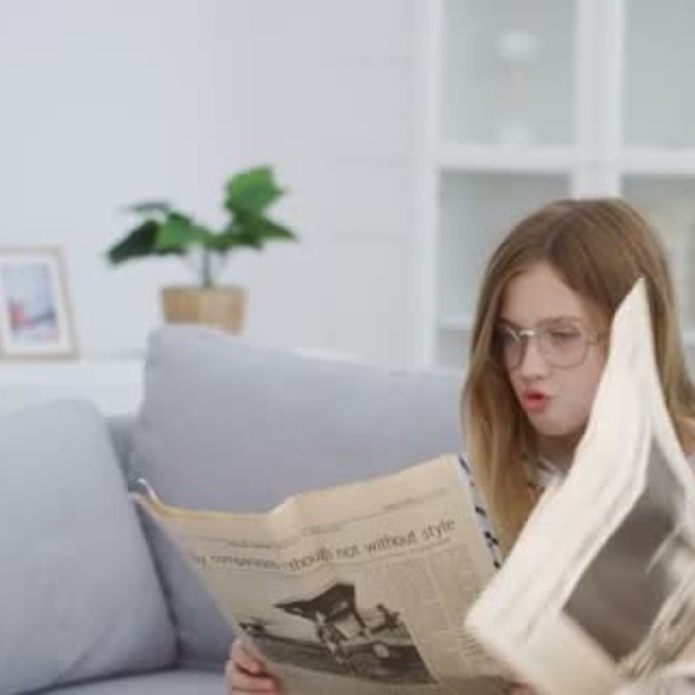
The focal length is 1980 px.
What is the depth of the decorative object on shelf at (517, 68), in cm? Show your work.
Edge pixels: (516, 28), (516, 144)
Real size ~ 24.6 cm
Size in the image = 144 - 28 = 116 px
Depth = focal length * real size / size in the image = 1980 * 24.6 / 116 = 419.9 cm
